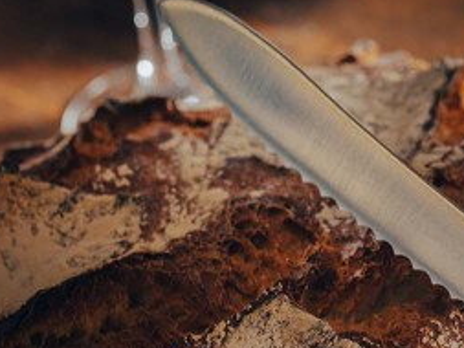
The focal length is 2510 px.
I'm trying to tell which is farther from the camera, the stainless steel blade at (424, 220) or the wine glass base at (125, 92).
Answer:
wine glass base
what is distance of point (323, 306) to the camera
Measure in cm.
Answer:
81.5
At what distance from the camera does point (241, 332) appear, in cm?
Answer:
79.2
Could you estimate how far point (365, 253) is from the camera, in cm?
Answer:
82.2
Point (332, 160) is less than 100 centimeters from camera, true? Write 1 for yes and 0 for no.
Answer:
1
